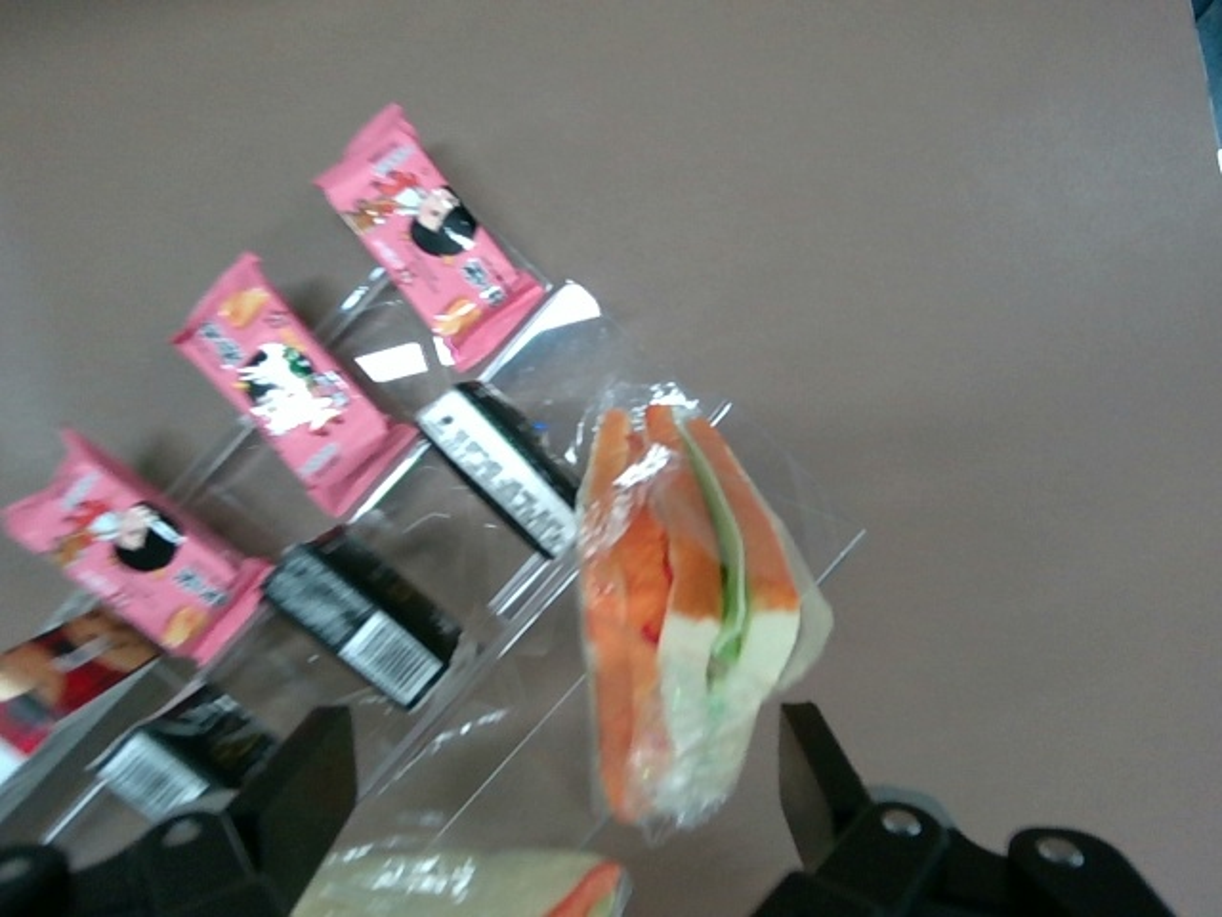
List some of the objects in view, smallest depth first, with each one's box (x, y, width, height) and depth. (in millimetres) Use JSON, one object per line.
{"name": "wrapped sandwich", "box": [579, 405, 252, 422], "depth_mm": 173}
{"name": "black snack package", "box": [416, 382, 163, 176], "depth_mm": 274}
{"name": "black snack package", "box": [262, 527, 198, 182], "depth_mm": 276}
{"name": "black snack package", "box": [94, 684, 185, 137], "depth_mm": 286}
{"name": "pink snack package", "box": [4, 430, 265, 233], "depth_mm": 340}
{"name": "pink snack package", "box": [174, 254, 242, 264], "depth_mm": 340}
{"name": "pink snack package", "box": [315, 105, 229, 266], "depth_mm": 350}
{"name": "clear plastic display stand", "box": [38, 271, 823, 593], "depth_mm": 425}

